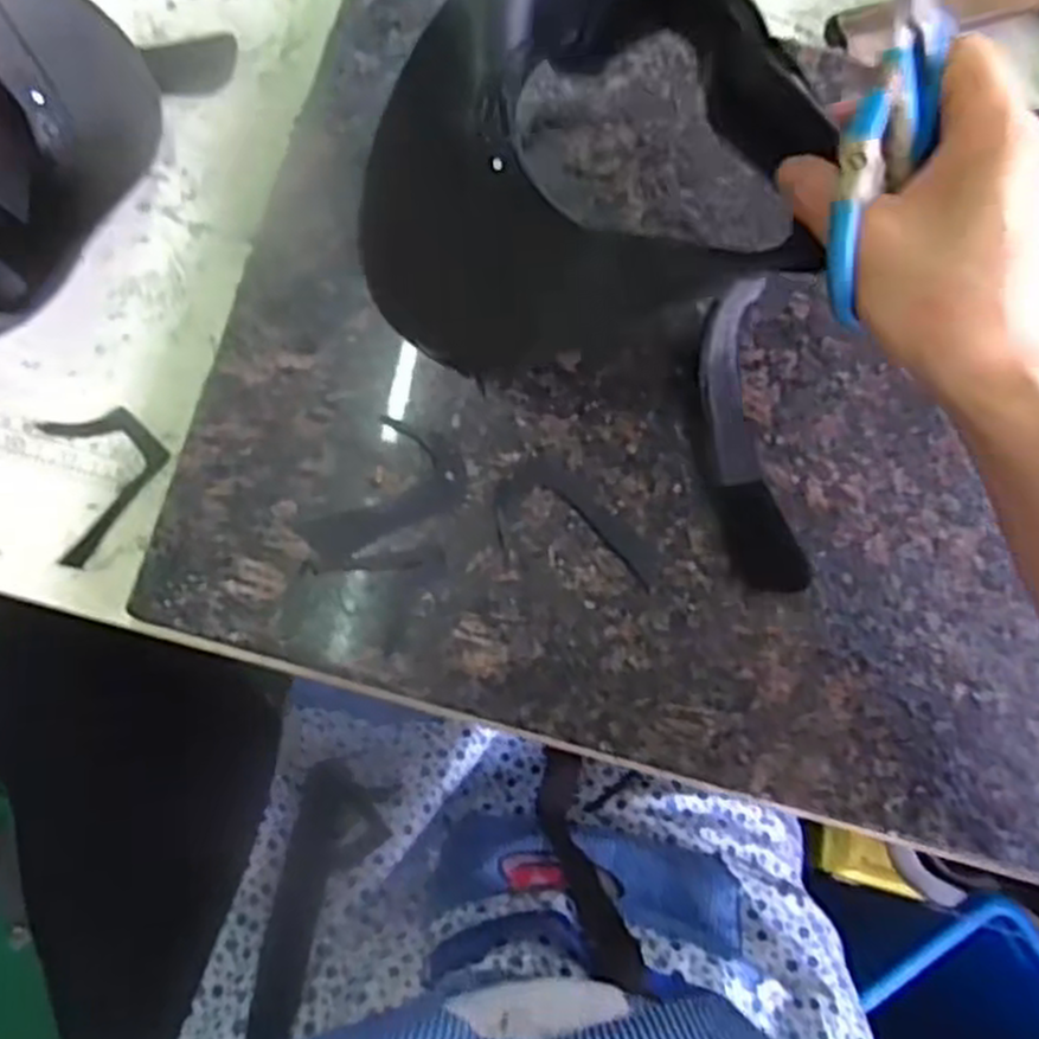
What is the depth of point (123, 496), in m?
0.402
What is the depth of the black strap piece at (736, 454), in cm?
39.6
